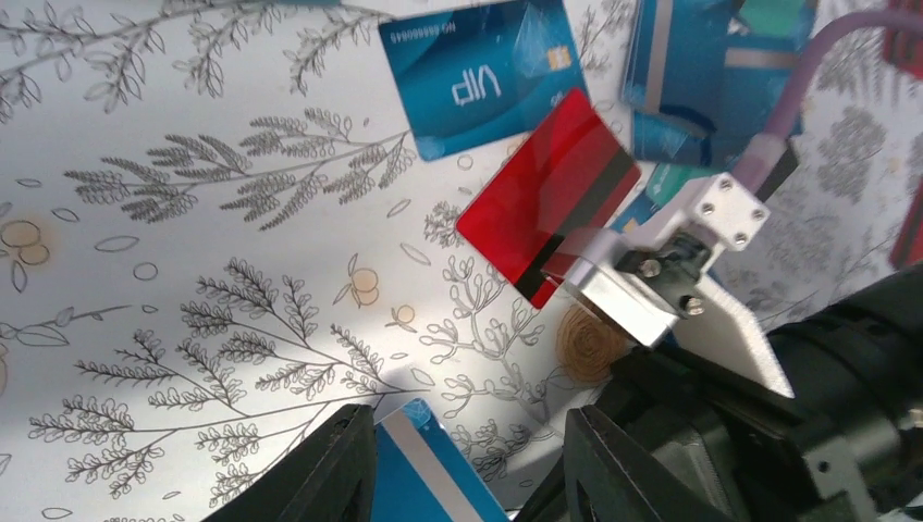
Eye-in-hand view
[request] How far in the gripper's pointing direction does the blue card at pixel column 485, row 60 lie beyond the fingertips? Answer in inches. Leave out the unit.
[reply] 5.3
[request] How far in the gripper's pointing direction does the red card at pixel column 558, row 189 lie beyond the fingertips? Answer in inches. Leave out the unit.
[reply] 5.0
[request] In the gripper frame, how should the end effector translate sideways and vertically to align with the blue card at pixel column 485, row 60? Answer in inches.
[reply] right 0.2 / up 2.5
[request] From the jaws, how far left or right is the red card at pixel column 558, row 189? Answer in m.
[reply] right 0.038
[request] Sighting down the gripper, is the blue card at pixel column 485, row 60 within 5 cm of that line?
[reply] no
